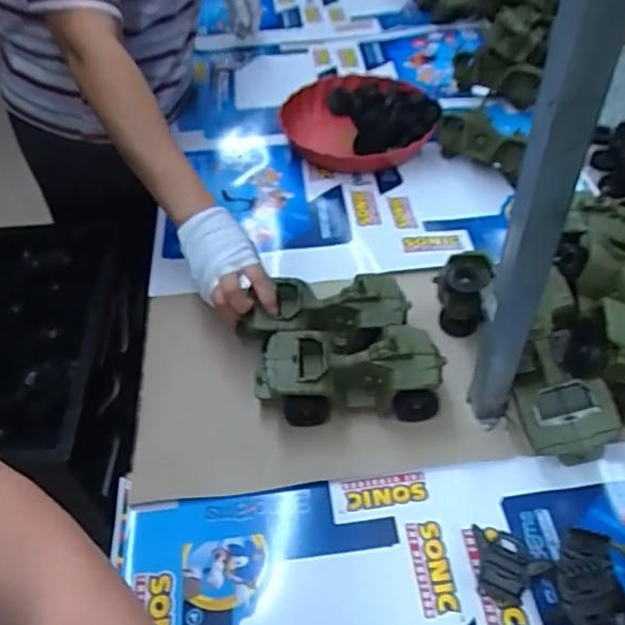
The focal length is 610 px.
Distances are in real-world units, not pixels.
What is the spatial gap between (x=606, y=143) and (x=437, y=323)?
0.457 metres

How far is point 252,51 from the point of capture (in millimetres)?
1199

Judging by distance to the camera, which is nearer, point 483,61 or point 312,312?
point 312,312

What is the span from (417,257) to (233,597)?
0.451m

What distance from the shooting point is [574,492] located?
0.573 metres

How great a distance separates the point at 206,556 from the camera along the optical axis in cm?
54.7

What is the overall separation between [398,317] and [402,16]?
91.9 centimetres

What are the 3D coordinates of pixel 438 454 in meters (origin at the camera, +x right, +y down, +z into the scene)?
(0.126, 0.142, 0.611)

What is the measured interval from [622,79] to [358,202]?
59.5cm

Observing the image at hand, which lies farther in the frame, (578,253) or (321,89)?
(321,89)

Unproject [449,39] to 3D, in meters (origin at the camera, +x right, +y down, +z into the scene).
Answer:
(0.268, -0.536, 1.199)

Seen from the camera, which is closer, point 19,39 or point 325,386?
point 325,386

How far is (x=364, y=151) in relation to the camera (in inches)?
37.09

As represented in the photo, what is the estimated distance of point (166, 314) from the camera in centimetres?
75.0

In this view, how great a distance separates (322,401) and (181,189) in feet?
0.916

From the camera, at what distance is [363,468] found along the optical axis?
0.619m

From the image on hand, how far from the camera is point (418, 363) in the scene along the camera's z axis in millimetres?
603

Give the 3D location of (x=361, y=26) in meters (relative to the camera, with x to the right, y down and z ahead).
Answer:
(0.107, -0.619, 1.321)

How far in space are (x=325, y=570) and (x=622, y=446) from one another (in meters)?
0.316

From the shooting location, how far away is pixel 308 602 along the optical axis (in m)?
0.517

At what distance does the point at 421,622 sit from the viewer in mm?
504

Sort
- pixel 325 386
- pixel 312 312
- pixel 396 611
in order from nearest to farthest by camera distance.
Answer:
pixel 396 611 < pixel 325 386 < pixel 312 312

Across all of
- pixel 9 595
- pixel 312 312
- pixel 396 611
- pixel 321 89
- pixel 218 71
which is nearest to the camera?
pixel 9 595
